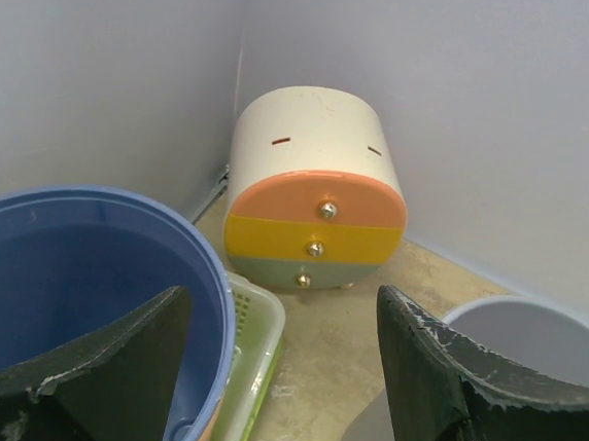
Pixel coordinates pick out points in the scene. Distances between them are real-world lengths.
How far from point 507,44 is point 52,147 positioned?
0.527 metres

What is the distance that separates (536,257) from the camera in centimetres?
69.7

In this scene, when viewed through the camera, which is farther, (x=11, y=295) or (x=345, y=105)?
(x=345, y=105)

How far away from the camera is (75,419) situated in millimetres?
74

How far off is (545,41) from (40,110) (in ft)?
1.803

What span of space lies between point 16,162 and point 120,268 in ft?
0.442

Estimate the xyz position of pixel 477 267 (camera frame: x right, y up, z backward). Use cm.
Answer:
(31.7, -8.2, -75.7)

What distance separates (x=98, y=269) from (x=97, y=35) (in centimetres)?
22.4

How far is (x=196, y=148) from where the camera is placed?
0.704m

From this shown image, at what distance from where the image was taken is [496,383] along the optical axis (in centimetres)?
7.5

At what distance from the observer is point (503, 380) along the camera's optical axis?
0.077 metres

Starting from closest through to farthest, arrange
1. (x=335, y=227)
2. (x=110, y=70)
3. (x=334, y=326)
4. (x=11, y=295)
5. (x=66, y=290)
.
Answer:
(x=11, y=295) → (x=66, y=290) → (x=110, y=70) → (x=335, y=227) → (x=334, y=326)

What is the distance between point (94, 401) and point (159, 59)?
0.514 metres

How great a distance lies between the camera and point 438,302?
708mm

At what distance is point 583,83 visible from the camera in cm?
52.0

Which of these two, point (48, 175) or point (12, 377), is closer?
point (12, 377)

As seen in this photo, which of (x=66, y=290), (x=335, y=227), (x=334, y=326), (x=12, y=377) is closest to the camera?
(x=12, y=377)

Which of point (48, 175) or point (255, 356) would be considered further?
point (255, 356)

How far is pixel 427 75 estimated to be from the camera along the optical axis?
59.7 cm

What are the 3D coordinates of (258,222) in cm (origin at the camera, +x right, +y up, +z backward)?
(-4.2, -0.2, -53.2)

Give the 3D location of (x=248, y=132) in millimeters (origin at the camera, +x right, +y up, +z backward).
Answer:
(-58, 114, -572)

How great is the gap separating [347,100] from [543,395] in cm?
55.5

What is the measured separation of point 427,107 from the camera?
62.5 centimetres
